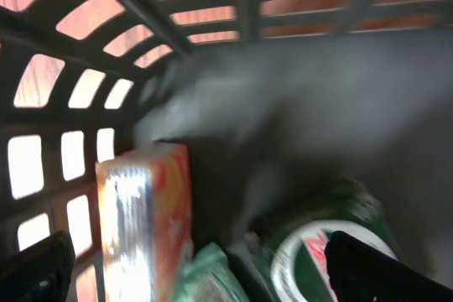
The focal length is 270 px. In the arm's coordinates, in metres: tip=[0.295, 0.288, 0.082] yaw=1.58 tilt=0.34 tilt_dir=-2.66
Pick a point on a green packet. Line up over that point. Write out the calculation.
Green packet: at (207, 283)
Going straight down, the gripper lands at: (213, 193)
Gap right in the image ≈ 0.000 m
Gap up in the image ≈ -0.046 m
Image right, in the arm's axes = (cos(yaw), sin(yaw)) = (cos(1.58), sin(1.58)) = (-0.009, 1.000)
Image up, in the arm's axes = (-sin(yaw), cos(yaw)) = (-1.000, -0.009)
Move = gap right × image right + gap up × image up = 0.000 × (-0.009, 1.000) + (-0.046) × (-1.000, -0.009) = (0.046, 0.000) m
New position = tip + move = (0.295, 0.288) + (0.046, 0.000) = (0.341, 0.288) m
Distance to move = √(0.046² + 0.000²) = 0.046 m
Lined up before moving (within 0.02 m)? 0.046 ≥ 0.02, so no
